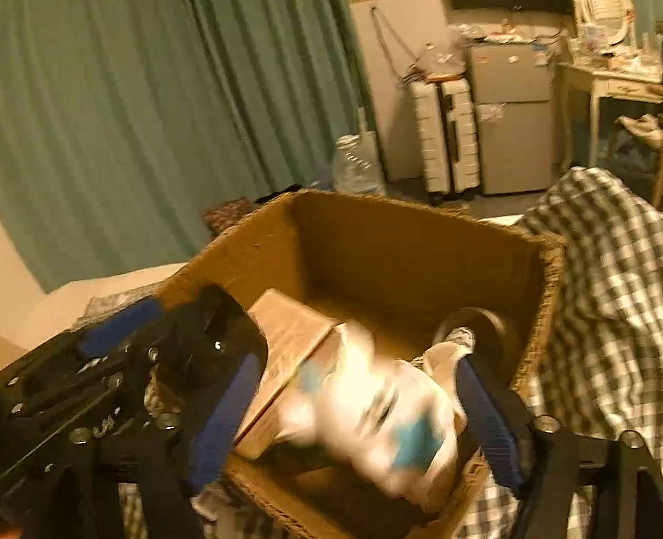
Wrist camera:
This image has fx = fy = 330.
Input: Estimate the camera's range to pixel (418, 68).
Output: Around 135.9cm.
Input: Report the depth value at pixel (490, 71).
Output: 118.8cm from the camera.
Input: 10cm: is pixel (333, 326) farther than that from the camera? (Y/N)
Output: Y
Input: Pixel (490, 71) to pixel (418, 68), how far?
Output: That's roughly 35.4cm.
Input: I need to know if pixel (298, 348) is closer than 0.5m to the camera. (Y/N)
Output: Y
